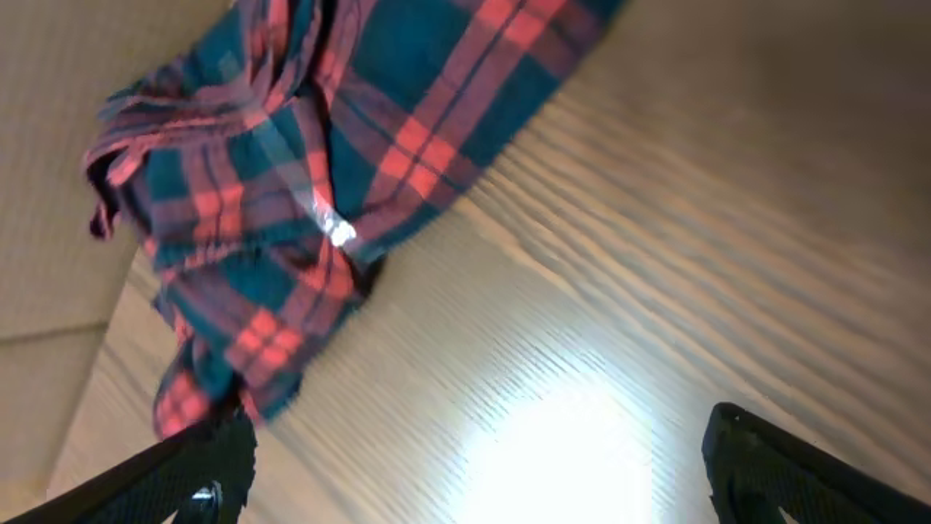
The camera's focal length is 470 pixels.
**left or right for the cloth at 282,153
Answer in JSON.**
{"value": "left"}

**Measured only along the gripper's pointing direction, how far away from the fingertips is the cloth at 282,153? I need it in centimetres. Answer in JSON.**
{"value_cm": 17.0}

